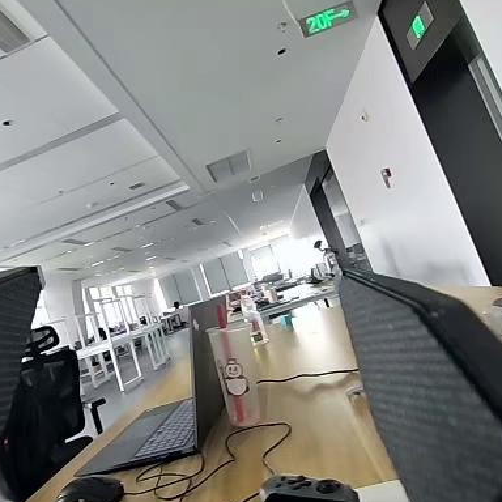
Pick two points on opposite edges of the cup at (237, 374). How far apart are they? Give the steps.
True size: about 7.0 cm
Edge pixels: (220, 379), (257, 370)
Size in the image = sqrt((257 - 220)^2 + (379 - 370)^2) = 38 px
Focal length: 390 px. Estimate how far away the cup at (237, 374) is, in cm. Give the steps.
Depth = focal length * true size / size in the image = 390 * 7.0 / 38 = 71.8 cm
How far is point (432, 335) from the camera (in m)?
0.061
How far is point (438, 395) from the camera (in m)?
0.060
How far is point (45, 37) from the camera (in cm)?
213.8
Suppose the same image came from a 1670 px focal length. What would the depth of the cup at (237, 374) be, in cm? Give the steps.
Depth = focal length * true size / size in the image = 1670 * 7.0 / 38 = 307.6 cm
